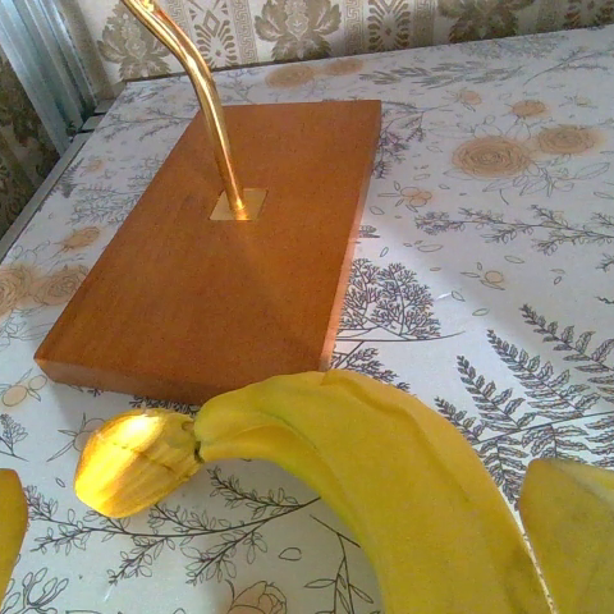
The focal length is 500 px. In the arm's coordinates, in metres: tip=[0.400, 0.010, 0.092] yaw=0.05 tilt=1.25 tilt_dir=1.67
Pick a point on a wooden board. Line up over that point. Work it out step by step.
Wooden board: at (220, 243)
Spot straight below the gripper: (312, 601)
Gap right in the picture ~ -0.029 m
Gap up in the picture ~ 0.146 m
Picture right, in the arm's axes = (cos(yaw), sin(yaw)) = (cos(0.05), sin(0.05)) = (0.999, 0.050)
Picture up, in the arm's axes = (-sin(yaw), cos(yaw)) = (-0.050, 0.999)
Move = gap right * picture right + gap up * picture up = -0.029 * (0.999, 0.050) + 0.146 * (-0.050, 0.999) = (-0.036, 0.144) m
Goal = tip + move = (0.400, 0.010) + (-0.036, 0.144) = (0.364, 0.154) m
Distance to move = sqrt((-0.036)**2 + 0.144**2) = 0.148 m
Lined up before the move (within 0.02 m)? 0.148 >= 0.02, so no
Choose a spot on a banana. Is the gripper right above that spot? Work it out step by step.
Banana: at (360, 467)
Spot straight below the gripper: (312, 601)
Gap right in the picture ~ 0.018 m
Gap up in the picture ~ 0.010 m
Picture right, in the arm's axes = (cos(yaw), sin(yaw)) = (cos(0.05), sin(0.05)) = (0.999, 0.050)
Picture up, in the arm's axes = (-sin(yaw), cos(yaw)) = (-0.050, 0.999)
Move = gap right * picture right + gap up * picture up = 0.018 * (0.999, 0.050) + 0.010 * (-0.050, 0.999) = (0.017, 0.011) m
Goal = tip + move = (0.400, 0.010) + (0.017, 0.011) = (0.417, 0.021) m
Distance to move = sqrt(0.017**2 + 0.011**2) = 0.02025 m
Lined up (within 0.02 m)? 0.02025 >= 0.02, so no
